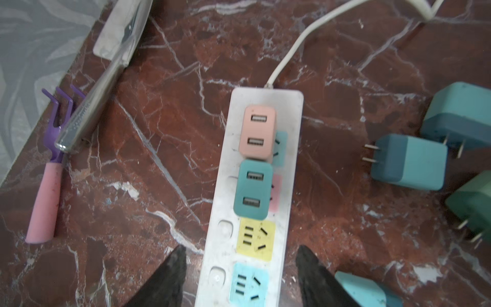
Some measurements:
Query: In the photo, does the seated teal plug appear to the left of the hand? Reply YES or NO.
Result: NO
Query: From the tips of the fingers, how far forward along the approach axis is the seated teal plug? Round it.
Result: Estimated 4 centimetres.
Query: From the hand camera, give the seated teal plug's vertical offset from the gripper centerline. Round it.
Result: That's 1 centimetre up, gripper frame.
